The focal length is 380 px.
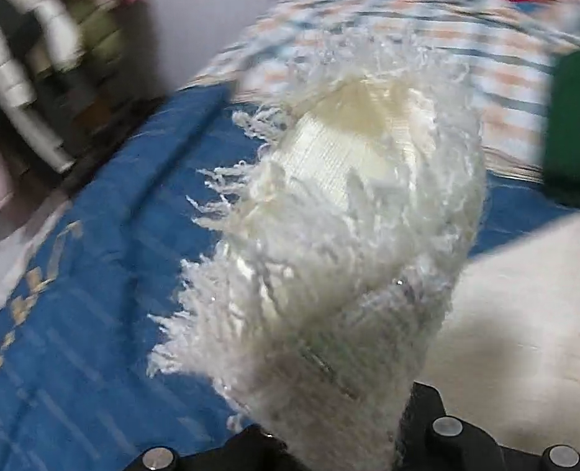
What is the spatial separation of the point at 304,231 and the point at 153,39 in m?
1.784

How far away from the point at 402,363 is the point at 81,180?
68.06 inches

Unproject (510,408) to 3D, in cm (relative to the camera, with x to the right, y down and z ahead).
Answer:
(14.5, 11.8, 20.7)

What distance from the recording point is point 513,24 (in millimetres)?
554

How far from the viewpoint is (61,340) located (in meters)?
0.394

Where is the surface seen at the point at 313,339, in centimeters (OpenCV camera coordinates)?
(0.4, 1.8, 6.4)

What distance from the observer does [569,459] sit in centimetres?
5.0

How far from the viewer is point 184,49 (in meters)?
1.452

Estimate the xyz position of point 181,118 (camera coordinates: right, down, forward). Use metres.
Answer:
(-0.183, -0.189, 0.589)

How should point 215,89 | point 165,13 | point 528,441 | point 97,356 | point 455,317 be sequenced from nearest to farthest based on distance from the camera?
point 528,441
point 455,317
point 97,356
point 215,89
point 165,13

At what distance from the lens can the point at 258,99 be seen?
1.932 feet

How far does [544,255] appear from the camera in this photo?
26.9 cm

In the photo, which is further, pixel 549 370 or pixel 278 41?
pixel 278 41

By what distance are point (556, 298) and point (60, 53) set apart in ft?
4.777

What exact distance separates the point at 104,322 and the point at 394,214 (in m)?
0.411

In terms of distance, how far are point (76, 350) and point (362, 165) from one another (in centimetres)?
43.1

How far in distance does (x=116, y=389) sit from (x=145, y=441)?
0.224 ft

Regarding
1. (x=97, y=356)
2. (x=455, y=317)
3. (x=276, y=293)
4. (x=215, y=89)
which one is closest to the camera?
(x=276, y=293)

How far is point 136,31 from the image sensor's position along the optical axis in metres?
1.476

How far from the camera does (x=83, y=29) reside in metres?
1.060

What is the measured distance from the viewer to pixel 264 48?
70.5cm

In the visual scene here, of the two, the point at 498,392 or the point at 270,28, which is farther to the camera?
the point at 270,28

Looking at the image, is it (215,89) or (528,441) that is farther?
(215,89)
